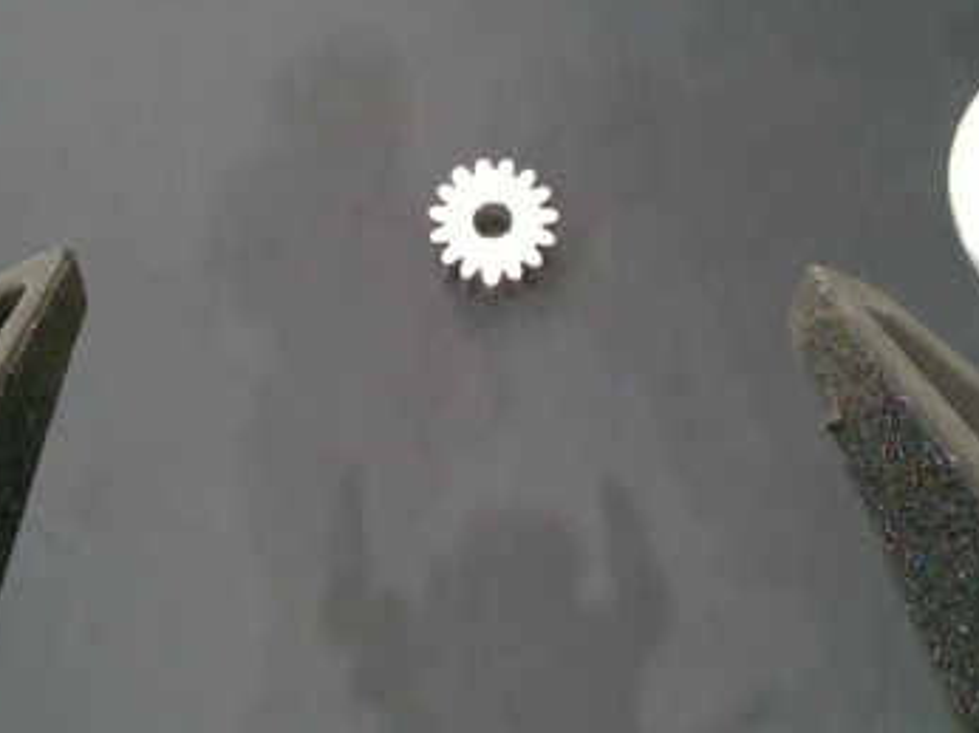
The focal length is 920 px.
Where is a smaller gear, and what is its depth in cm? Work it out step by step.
Location: (490, 233)
Endpoints: (485, 286), (499, 163)
Size in the image = √((499 - 485)² + (286 - 163)²) = 124 px
Real size ≈ 5.1 cm
Depth = focal length · real size / size in the image = 920 · 5.1 / 124 = 37.8 cm
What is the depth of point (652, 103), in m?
0.40
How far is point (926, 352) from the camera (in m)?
0.10
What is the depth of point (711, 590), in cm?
36.2
